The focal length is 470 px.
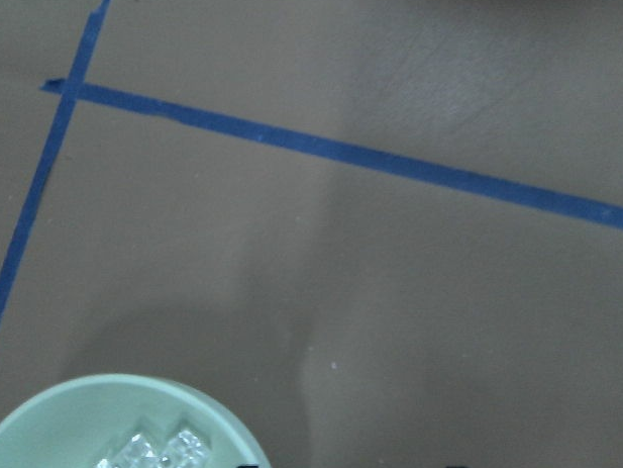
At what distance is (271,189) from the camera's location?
0.775 feet

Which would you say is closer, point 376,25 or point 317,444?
point 317,444

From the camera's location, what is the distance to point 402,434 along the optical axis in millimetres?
214

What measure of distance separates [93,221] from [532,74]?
0.234 m

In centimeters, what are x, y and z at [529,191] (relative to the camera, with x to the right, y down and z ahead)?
(10.3, -2.0, 21.9)

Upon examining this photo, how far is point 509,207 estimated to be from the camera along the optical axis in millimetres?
220

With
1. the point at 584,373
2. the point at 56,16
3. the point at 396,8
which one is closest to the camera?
the point at 584,373

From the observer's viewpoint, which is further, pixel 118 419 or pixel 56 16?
pixel 56 16

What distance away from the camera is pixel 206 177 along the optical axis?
0.792 feet

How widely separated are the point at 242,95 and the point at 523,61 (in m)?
0.141

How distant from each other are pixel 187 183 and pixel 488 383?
0.575 ft

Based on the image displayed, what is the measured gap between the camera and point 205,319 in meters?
0.232

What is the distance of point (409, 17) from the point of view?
0.238 meters

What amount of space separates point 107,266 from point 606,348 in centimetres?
24.2

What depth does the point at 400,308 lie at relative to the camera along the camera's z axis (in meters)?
0.221

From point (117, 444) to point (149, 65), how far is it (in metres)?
0.194

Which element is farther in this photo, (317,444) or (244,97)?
(244,97)

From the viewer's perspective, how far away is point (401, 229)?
8.87 inches

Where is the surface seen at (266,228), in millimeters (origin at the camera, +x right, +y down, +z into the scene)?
(-23, -3, 234)

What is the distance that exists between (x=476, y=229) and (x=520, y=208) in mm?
23

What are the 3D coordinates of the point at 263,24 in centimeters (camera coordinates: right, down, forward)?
(-2.6, -11.1, 24.8)

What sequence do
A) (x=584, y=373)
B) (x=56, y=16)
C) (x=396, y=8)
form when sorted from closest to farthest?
(x=584, y=373) < (x=396, y=8) < (x=56, y=16)

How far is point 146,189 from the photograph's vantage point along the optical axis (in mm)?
245
